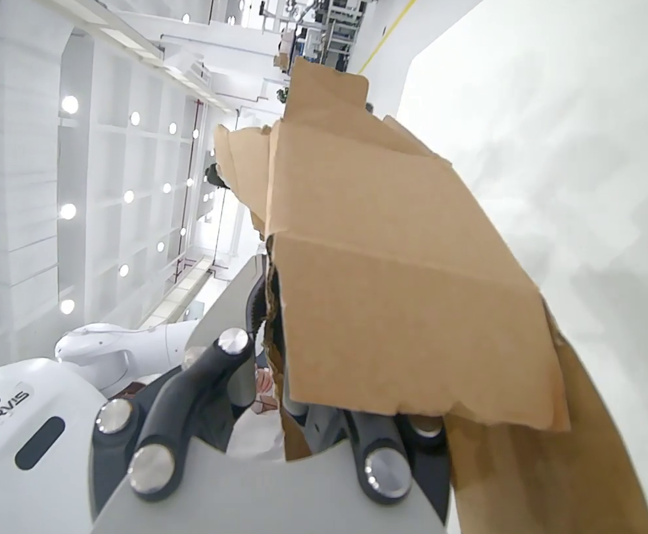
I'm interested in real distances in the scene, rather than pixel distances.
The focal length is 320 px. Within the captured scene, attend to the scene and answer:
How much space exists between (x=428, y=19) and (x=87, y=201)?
4.533m

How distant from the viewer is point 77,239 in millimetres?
3961

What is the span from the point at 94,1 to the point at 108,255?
3.455 meters

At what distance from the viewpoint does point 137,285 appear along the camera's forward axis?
5523 mm

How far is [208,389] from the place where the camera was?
0.074 meters

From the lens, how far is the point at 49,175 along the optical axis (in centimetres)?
349.6

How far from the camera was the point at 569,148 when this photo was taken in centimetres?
25.5

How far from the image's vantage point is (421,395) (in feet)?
0.240

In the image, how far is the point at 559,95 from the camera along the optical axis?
0.879 feet

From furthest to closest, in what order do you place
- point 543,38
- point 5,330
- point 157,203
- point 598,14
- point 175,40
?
point 157,203
point 175,40
point 5,330
point 543,38
point 598,14

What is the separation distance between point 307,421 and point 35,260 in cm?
498.2

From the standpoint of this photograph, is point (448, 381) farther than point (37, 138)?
No

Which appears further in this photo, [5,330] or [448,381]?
[5,330]

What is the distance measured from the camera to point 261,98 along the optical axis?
6.169 metres

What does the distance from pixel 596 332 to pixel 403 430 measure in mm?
215

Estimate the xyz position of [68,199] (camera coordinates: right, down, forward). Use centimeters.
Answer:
(-359.1, -94.5, 386.3)

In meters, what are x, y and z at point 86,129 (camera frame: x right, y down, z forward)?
(-3.256, -1.888, 3.752)

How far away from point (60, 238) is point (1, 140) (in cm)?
147.5

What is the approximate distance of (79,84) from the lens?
11.954 ft

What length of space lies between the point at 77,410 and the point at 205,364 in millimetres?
443

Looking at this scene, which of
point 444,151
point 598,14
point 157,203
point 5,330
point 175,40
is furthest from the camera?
point 157,203

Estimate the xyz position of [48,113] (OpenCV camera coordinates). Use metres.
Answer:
(-3.468, -1.934, 3.325)
